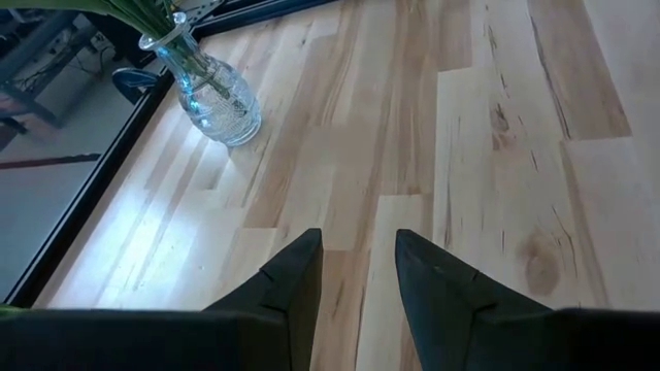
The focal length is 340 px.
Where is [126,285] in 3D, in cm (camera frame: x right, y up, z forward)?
(-19.9, -9.4, 31.9)

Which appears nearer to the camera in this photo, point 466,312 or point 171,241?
point 466,312

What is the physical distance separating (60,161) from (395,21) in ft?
9.881

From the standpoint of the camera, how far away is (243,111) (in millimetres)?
356

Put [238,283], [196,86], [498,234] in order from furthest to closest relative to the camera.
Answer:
[196,86] → [238,283] → [498,234]

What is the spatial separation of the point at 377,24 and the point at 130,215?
0.374 metres

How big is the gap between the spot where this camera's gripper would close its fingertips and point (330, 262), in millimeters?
152

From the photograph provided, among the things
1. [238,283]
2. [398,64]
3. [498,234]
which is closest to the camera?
[498,234]

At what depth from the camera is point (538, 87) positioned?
27.8 cm

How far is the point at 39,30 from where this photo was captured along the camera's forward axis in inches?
113.22

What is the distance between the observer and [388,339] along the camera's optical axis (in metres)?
0.212

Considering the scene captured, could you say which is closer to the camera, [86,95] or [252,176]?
[252,176]

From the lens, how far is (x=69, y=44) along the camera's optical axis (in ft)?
10.198

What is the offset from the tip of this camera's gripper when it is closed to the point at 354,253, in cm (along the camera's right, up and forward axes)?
(0.6, -3.0, 14.4)

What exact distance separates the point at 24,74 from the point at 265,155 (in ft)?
11.902

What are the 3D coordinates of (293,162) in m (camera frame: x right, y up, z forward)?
(-0.039, 0.026, 0.332)

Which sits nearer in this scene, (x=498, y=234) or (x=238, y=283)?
(x=498, y=234)

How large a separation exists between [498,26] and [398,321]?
0.306 meters

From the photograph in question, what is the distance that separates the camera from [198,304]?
0.911ft

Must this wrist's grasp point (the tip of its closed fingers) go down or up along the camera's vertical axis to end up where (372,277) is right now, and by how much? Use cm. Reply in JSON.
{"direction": "down", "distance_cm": 4.4}

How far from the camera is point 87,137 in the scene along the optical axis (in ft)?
8.470

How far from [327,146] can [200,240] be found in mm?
151

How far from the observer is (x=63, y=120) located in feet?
9.548

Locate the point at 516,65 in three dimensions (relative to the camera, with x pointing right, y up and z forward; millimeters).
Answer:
(166, 112, 300)

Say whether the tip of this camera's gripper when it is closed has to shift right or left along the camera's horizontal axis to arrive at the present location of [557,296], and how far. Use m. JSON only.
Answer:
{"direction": "right", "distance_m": 0.121}

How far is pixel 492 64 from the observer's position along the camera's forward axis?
1.020 feet

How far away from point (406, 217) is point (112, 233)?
1.068 ft
